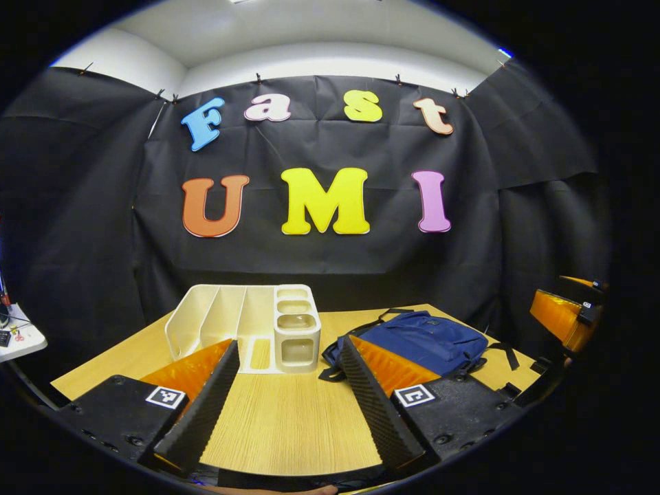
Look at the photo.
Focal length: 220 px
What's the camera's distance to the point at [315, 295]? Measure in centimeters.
68 centimeters

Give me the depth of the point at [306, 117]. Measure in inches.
25 inches

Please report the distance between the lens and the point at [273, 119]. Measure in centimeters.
64 centimeters

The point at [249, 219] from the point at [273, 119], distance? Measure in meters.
0.43 meters

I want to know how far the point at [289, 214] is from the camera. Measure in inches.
26 inches

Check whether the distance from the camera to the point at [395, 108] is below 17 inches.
no

